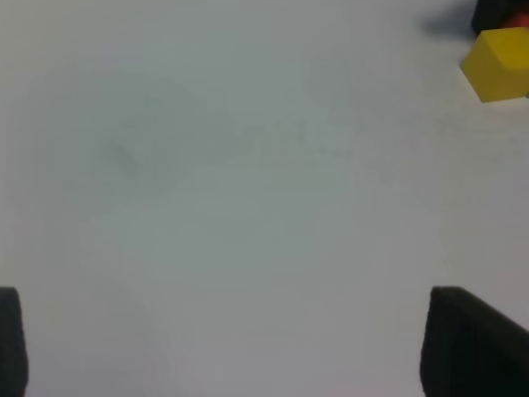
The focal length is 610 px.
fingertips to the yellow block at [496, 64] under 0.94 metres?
yes
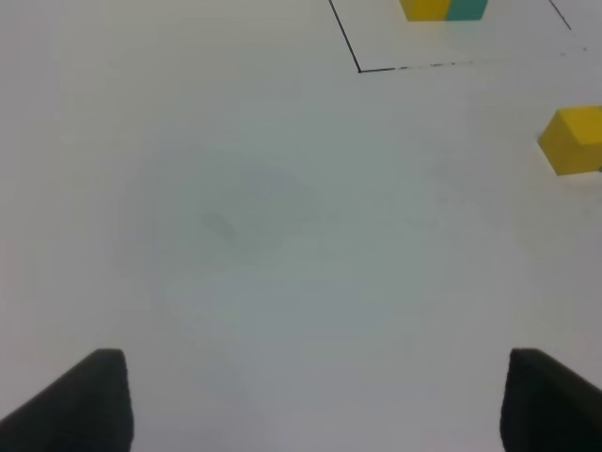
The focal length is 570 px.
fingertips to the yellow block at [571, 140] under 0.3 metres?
no
